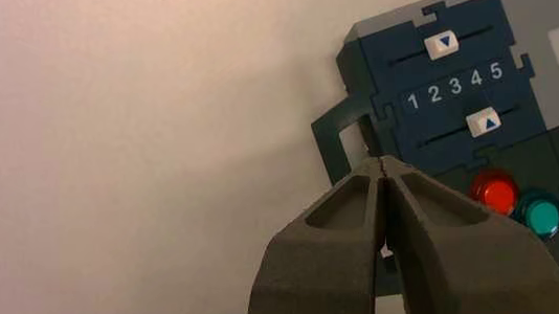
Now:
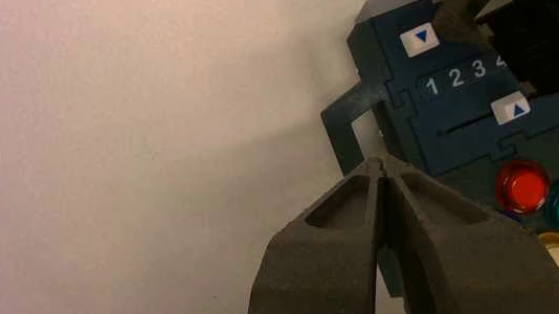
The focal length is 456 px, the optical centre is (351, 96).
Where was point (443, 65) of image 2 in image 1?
[423, 82]
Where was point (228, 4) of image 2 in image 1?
[226, 23]
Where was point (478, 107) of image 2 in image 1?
[455, 120]
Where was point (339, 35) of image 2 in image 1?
[329, 53]
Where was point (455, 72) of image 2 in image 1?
[434, 89]
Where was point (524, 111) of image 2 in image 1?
[496, 125]
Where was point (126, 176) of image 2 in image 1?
[124, 183]
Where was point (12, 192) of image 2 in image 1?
[13, 196]
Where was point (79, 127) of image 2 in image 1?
[80, 135]
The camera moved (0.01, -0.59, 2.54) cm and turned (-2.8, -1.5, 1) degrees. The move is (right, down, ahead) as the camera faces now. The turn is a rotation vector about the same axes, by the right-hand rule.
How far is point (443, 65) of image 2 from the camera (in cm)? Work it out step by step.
Match in image 1: (423, 82)
Lens distortion: small
Corrected for the turn = (423, 82) rotated by (2.8, 1.5, -1) degrees = (435, 58)
Parallax in x = 435 − 443 = -8 px, too small to triangulate
Depth by eye ≈ 26.6 cm
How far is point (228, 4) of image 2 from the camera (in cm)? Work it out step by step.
Match in image 1: (226, 23)
Lens distortion: small
Corrected for the turn = (226, 23) rotated by (2.8, 1.5, -1) degrees = (236, 3)
Parallax in x = 236 − 228 = 8 px, too small to triangulate
Depth by eye ≈ 34.2 cm
